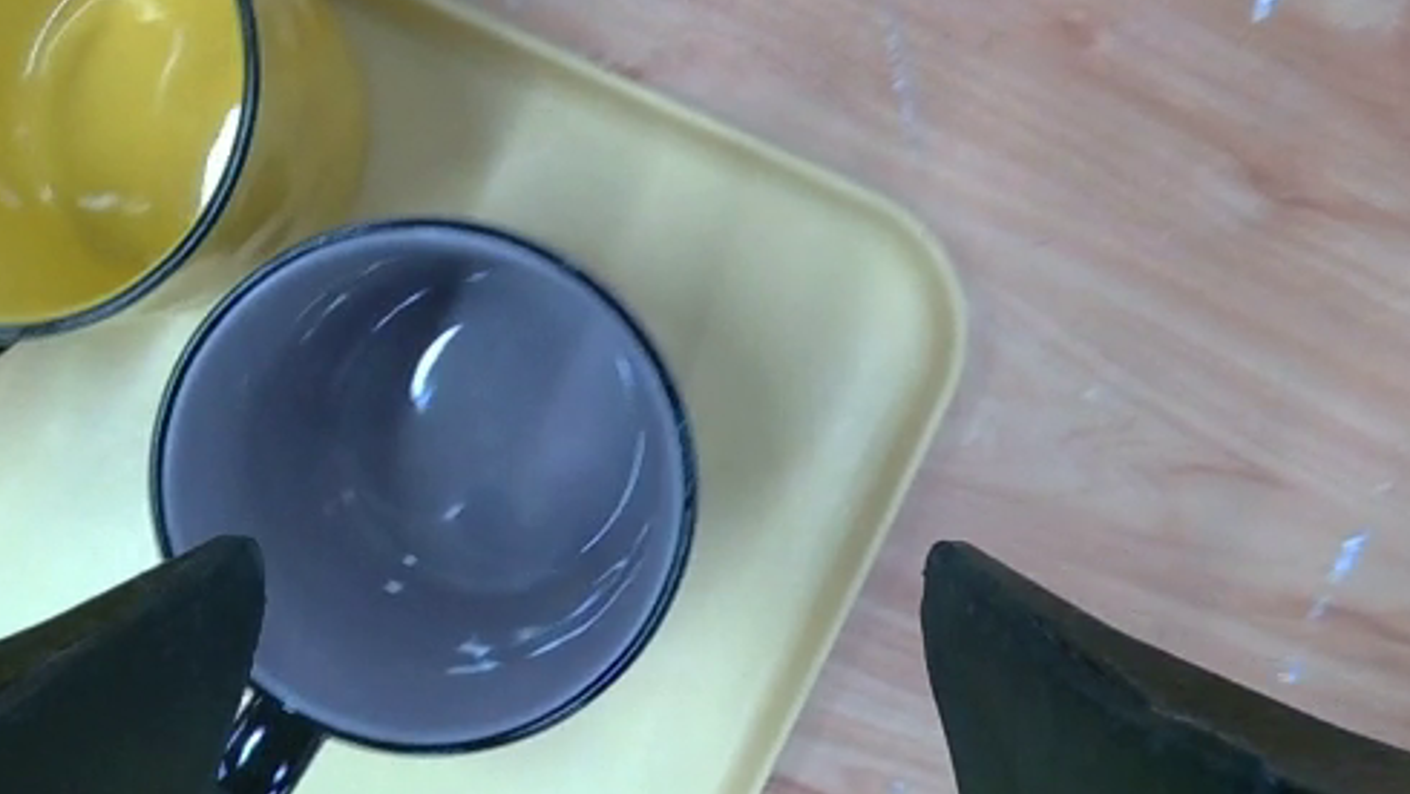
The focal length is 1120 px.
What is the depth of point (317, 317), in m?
0.223
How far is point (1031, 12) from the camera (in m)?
0.256
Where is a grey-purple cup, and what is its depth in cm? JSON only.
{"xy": [444, 430], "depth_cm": 26.3}
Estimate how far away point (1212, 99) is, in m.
0.258
